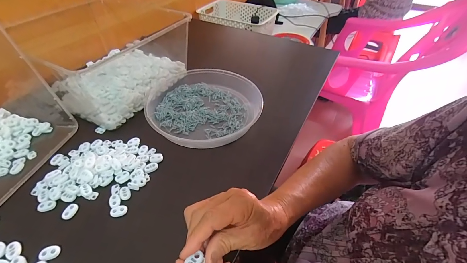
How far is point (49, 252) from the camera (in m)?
0.286
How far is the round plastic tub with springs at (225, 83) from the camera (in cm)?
48.4
